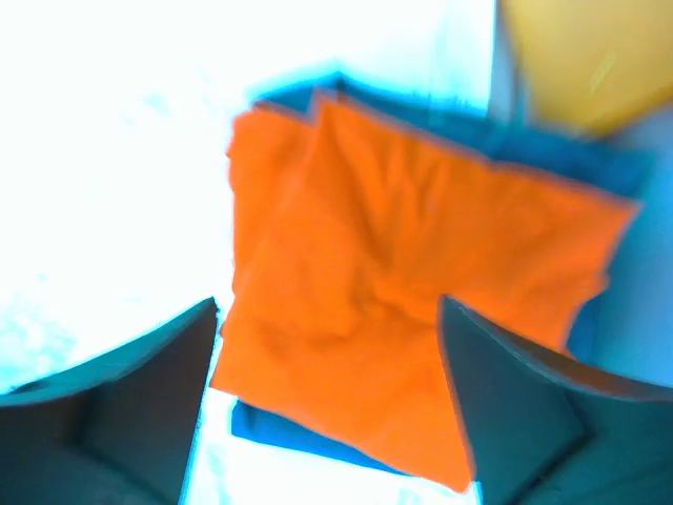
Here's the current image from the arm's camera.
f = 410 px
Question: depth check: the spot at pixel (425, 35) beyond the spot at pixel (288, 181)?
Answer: yes

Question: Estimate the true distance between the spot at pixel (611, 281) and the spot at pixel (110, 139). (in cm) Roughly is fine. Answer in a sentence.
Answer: The spot at pixel (110, 139) lies at a distance from the spot at pixel (611, 281) of about 38 centimeters.

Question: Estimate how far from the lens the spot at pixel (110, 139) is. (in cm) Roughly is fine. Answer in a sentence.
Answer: Looking through the camera, the spot at pixel (110, 139) is about 34 centimeters away.

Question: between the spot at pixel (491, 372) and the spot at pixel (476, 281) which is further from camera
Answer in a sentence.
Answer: Seen from the camera, of the spot at pixel (491, 372) and the spot at pixel (476, 281) the further one is the spot at pixel (476, 281).

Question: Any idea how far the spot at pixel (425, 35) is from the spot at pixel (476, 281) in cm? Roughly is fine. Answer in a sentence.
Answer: As the crow flies, the spot at pixel (425, 35) to the spot at pixel (476, 281) is 19 centimeters.

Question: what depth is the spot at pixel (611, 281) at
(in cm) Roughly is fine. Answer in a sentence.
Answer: Looking through the camera, the spot at pixel (611, 281) is about 25 centimeters away.

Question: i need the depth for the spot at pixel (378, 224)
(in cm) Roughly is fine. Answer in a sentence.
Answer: The depth of the spot at pixel (378, 224) is 24 centimeters.

